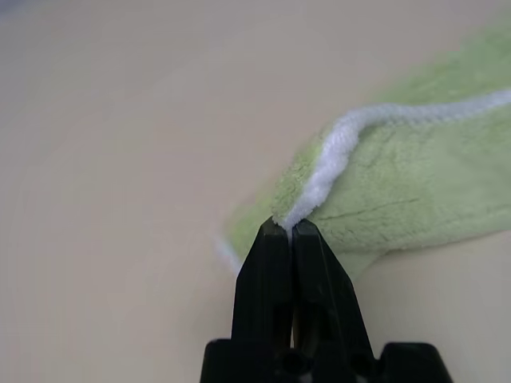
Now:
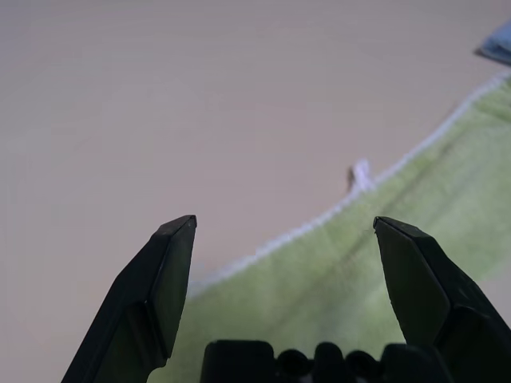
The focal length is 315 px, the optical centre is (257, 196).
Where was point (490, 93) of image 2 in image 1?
out of view
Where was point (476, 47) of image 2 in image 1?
out of view
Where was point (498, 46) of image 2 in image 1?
out of view
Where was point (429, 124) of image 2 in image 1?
out of view
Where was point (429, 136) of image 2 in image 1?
out of view
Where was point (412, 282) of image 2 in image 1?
on the gripper
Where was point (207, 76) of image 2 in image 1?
out of view
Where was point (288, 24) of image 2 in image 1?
out of view
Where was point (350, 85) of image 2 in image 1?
out of view
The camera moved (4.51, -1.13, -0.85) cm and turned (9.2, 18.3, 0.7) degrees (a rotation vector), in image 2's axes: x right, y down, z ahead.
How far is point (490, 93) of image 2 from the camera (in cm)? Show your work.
Match in image 1: out of view, so can't triangulate
Depth by eye ~ 35.2 cm
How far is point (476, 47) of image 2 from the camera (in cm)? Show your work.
Match in image 1: out of view, so can't triangulate
Depth by eye ~ 42.9 cm
